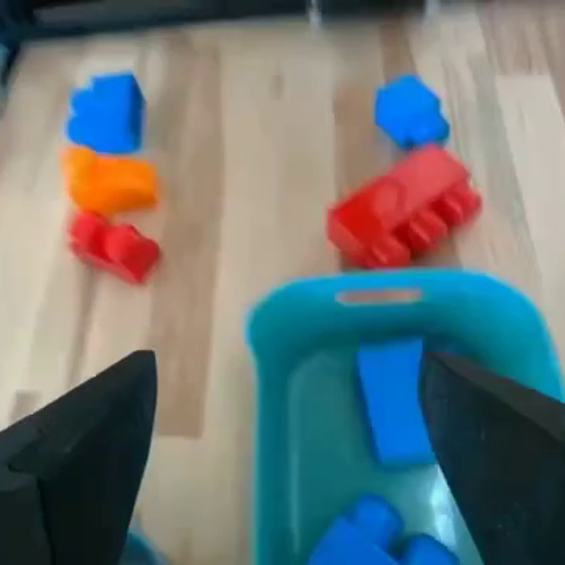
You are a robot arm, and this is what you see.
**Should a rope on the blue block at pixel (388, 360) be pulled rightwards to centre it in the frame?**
no

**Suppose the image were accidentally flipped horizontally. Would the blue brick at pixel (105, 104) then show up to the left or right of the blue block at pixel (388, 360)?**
right

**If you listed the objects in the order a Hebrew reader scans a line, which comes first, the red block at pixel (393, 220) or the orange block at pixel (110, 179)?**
the red block

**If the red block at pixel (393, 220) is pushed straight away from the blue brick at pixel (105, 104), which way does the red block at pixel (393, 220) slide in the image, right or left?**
right

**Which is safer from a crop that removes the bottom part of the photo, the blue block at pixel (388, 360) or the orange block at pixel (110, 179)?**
the orange block

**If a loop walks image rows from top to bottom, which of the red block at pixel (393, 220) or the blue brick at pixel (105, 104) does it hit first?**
the blue brick

